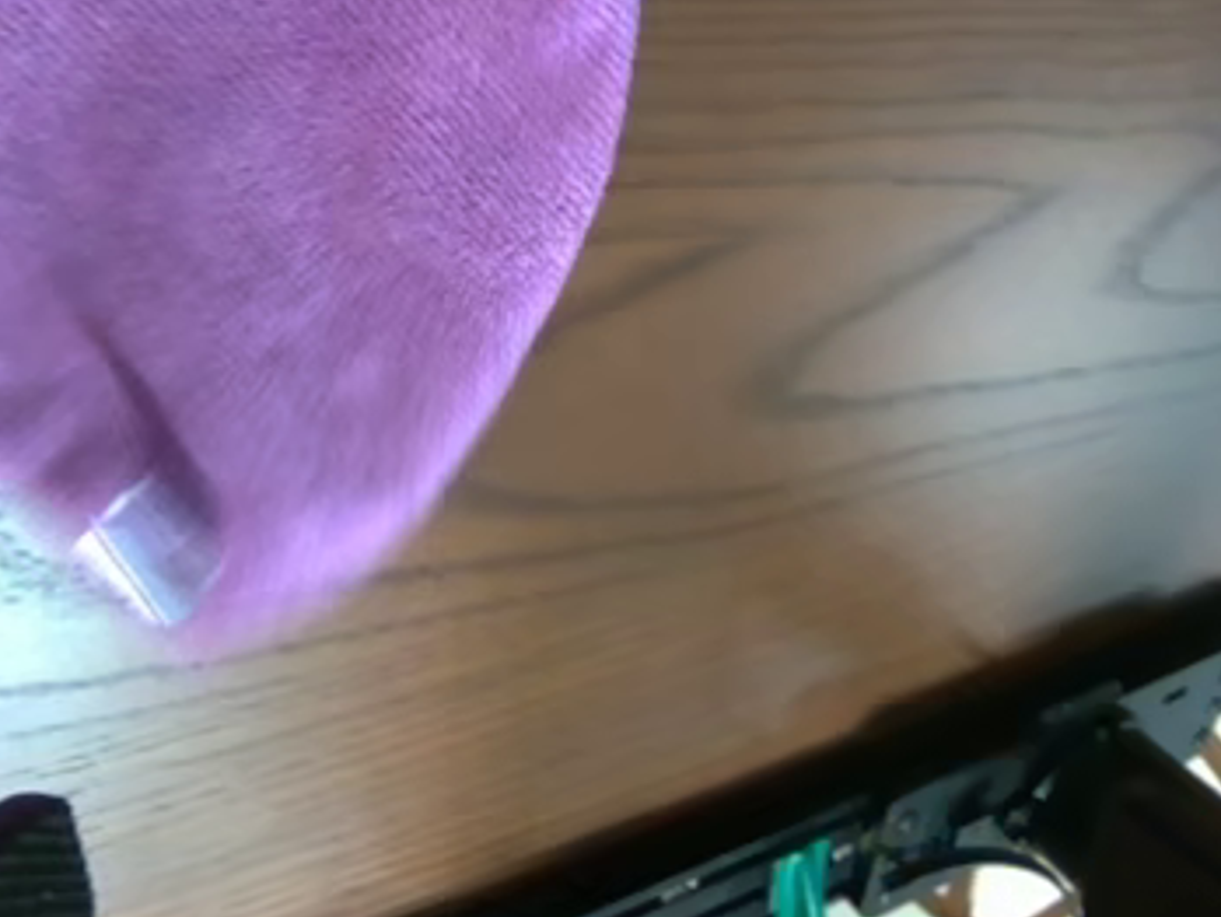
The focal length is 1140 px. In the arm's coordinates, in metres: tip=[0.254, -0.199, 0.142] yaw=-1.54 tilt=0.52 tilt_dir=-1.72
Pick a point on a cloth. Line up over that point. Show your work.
Cloth: at (110, 99)
Spot straight below the gripper: (158, 246)
Error right in the image ≈ -0.003 m
Error up in the image ≈ 0.027 m
Image right, in the arm's axes = (cos(yaw), sin(yaw)) = (cos(-1.54), sin(-1.54)) = (0.031, -1.000)
Image up, in the arm's axes = (-sin(yaw), cos(yaw)) = (1.000, 0.031)
Move = error right × image right + error up × image up = -0.003 × (0.031, -1.000) + 0.027 × (1.000, 0.031) = (0.027, 0.004) m
Goal = tip + move = (0.254, -0.199) + (0.027, 0.004) = (0.281, -0.195) m
Distance to move = √(0.027² + 0.004²) = 0.027 m
Lined up before moving (within 0.02 m)? 0.027 ≥ 0.02, so no
